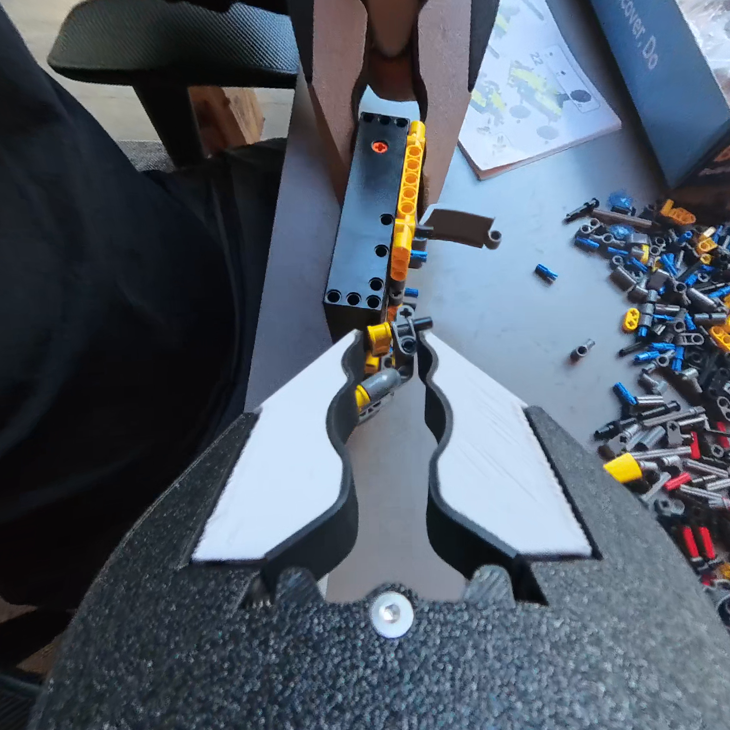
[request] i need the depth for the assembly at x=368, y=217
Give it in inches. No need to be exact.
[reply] 7 inches
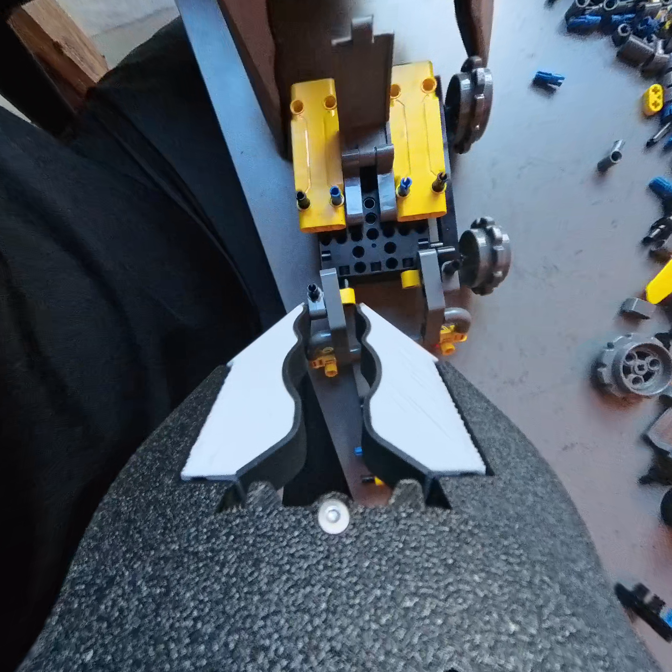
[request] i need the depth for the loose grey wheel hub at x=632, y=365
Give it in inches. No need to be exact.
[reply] 6 inches
